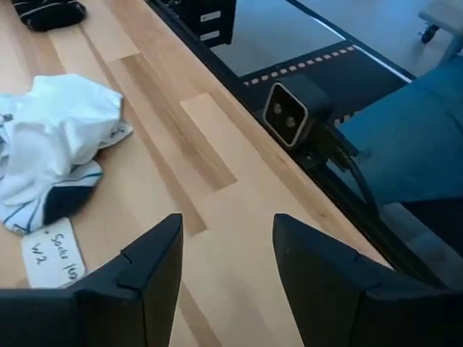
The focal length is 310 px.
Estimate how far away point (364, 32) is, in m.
1.870
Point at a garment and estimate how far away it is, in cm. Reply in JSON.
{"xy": [15, 144], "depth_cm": 22.5}
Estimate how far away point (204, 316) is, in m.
0.194
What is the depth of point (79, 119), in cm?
24.4
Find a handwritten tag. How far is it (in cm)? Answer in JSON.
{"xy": [52, 254], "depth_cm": 21.7}
